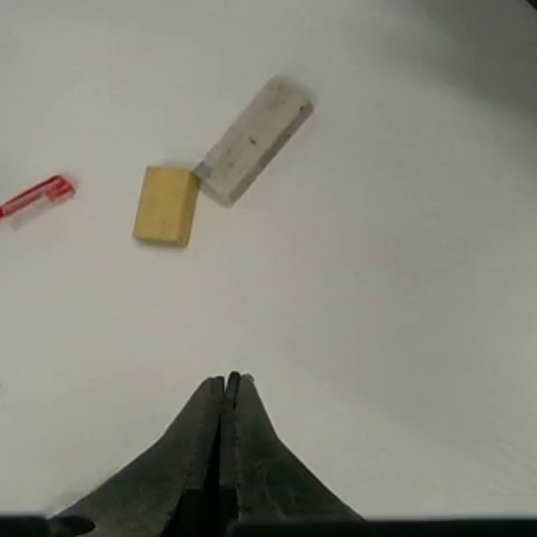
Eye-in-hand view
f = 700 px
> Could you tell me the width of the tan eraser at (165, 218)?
About 2.3 centimetres.
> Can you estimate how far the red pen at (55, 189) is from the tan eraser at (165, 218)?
About 6.4 centimetres.
